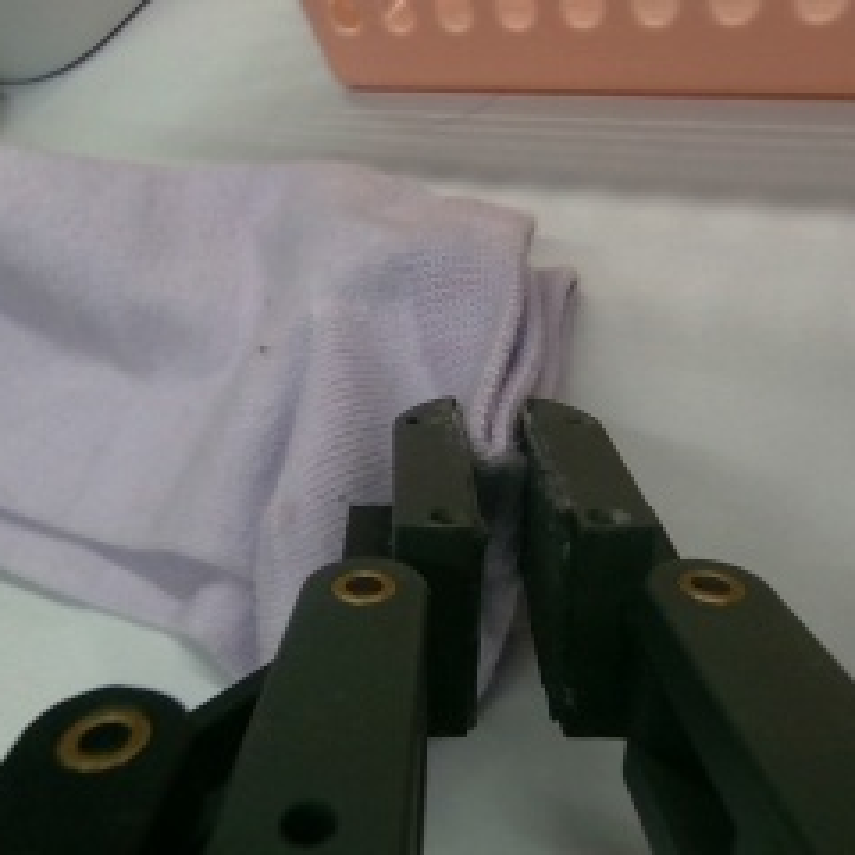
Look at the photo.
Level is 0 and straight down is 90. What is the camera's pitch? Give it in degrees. 52
